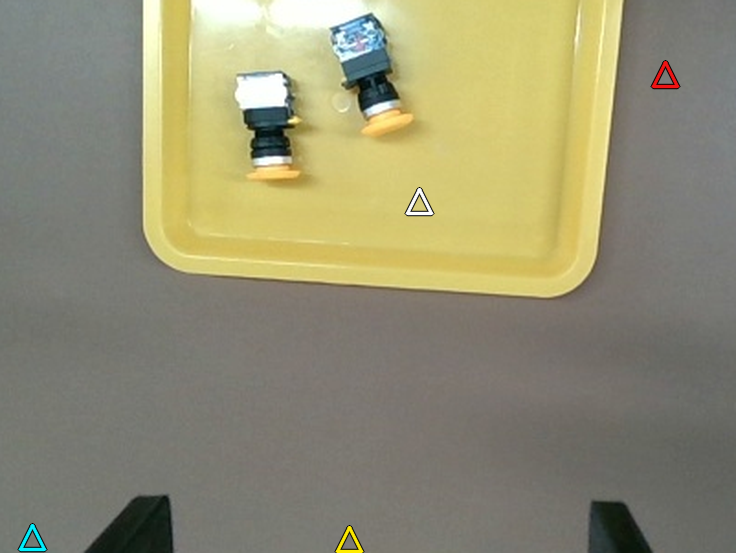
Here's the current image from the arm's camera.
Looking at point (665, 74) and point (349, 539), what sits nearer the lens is point (665, 74).
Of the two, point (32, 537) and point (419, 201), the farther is point (32, 537).
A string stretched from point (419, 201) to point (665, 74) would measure 20.5 cm.
